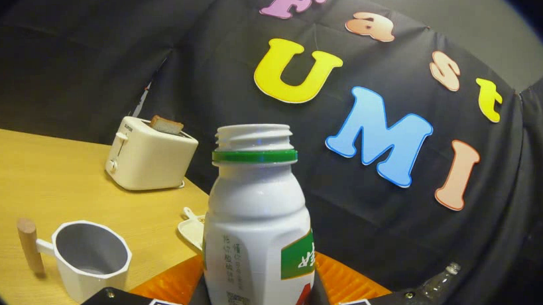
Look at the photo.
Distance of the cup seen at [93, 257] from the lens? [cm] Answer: 14.9
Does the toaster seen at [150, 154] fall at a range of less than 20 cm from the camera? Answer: No
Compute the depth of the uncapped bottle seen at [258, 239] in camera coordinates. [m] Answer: 0.080
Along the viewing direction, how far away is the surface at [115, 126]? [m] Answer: 0.814
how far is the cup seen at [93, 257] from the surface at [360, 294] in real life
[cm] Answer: 25.6
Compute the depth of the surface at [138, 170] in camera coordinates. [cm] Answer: 43.6
